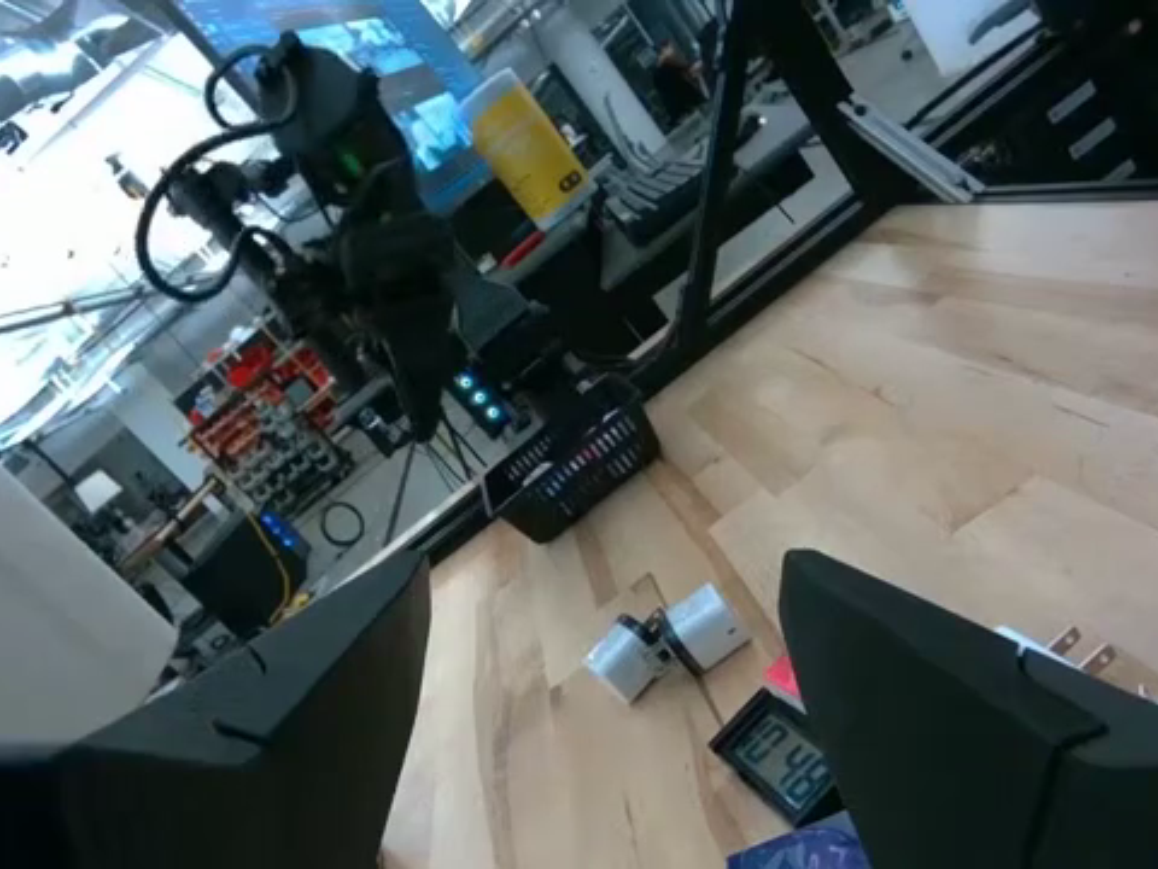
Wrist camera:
What is the longest measurement of the black basket? Reply in plain English.
=> Somewhere around 0.136 metres.
what depth is the black basket at
Reply in plain English.
=> Looks like 0.618 metres.
